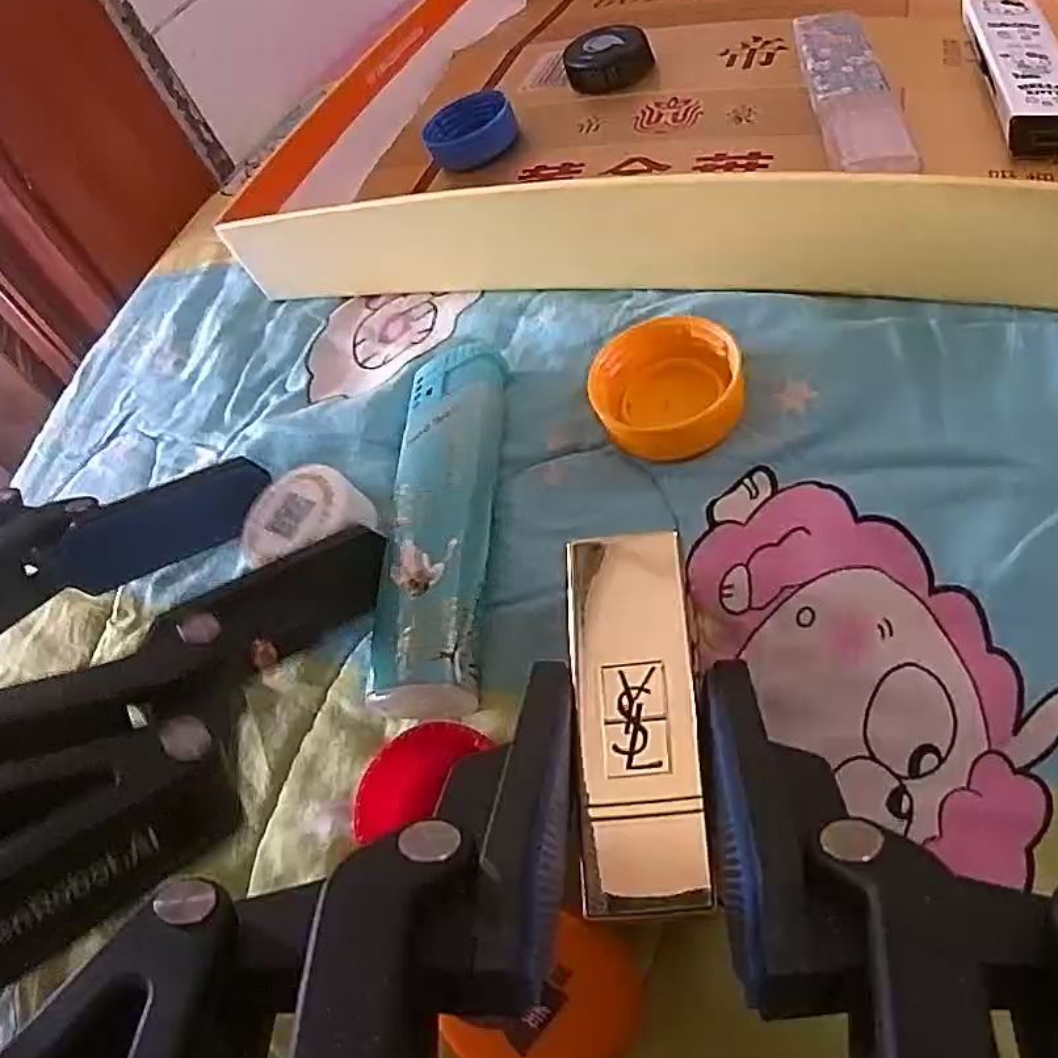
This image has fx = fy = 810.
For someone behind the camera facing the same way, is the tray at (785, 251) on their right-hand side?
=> yes
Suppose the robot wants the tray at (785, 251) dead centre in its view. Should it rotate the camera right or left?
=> right
